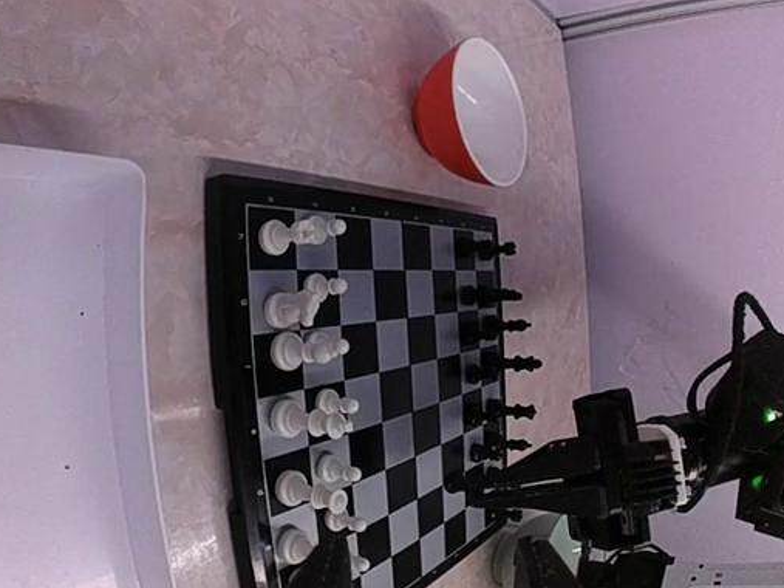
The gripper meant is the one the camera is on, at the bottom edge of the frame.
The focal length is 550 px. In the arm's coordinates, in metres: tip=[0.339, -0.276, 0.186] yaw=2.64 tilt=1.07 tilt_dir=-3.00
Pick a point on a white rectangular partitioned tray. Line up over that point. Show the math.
White rectangular partitioned tray: pixel (50, 564)
Where the gripper would land: (83, 445)
Offset right in the picture ≈ -0.022 m
Offset up in the picture ≈ -0.051 m
Picture right, in the arm's axes = (cos(yaw), sin(yaw)) = (cos(2.64), sin(2.64)) = (-0.877, 0.481)
Picture up, in the arm's axes = (-sin(yaw), cos(yaw)) = (-0.481, -0.877)
Move = offset right × picture right + offset up × picture up = -0.022 × (-0.877, 0.481) + (-0.051) × (-0.481, -0.877) = (0.044, 0.034) m
New position = tip + move = (0.339, -0.276) + (0.044, 0.034) = (0.383, -0.242) m
Length of the move = √(0.044² + 0.034²) = 0.056 m
Lined up to begin with (within 0.02 m)? 0.056 ≥ 0.02, so no
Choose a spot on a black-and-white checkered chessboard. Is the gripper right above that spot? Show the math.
Black-and-white checkered chessboard: pixel (404, 263)
Where the gripper would land: (83, 445)
Offset right in the picture ≈ 0.206 m
Offset up in the picture ≈ 0.097 m
Picture right, in the arm's axes = (cos(yaw), sin(yaw)) = (cos(2.64), sin(2.64)) = (-0.877, 0.481)
Picture up, in the arm's axes = (-sin(yaw), cos(yaw)) = (-0.481, -0.877)
Move = offset right × picture right + offset up × picture up = 0.206 × (-0.877, 0.481) + 0.097 × (-0.481, -0.877) = (-0.227, 0.014) m
New position = tip + move = (0.339, -0.276) + (-0.227, 0.014) = (0.112, -0.262) m
Length of the move = √((-0.227)² + 0.014²) = 0.227 m
Lined up (within 0.02 m)? 0.227 ≥ 0.02, so no
